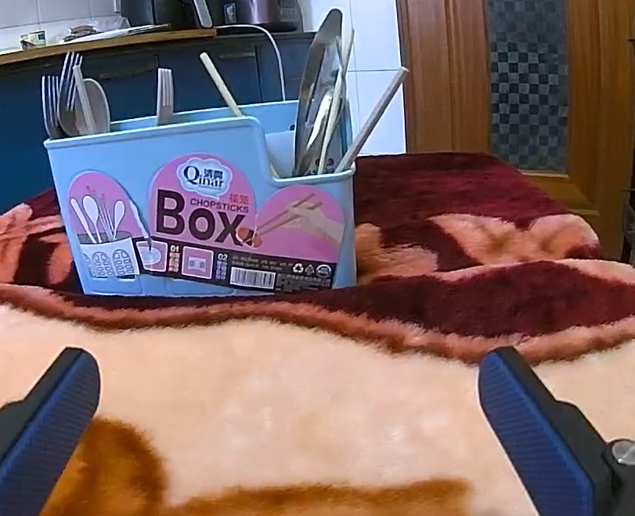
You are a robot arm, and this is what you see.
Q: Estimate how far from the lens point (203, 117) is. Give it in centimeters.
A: Maybe 30.6 cm.
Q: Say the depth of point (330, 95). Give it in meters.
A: Its depth is about 0.290 m.
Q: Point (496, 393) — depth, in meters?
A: Somewhere near 0.107 m.
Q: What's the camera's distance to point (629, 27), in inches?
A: Roughly 42.1 in from the viewpoint.
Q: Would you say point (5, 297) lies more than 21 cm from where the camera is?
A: yes
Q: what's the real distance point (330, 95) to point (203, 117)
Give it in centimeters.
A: ~8.7 cm
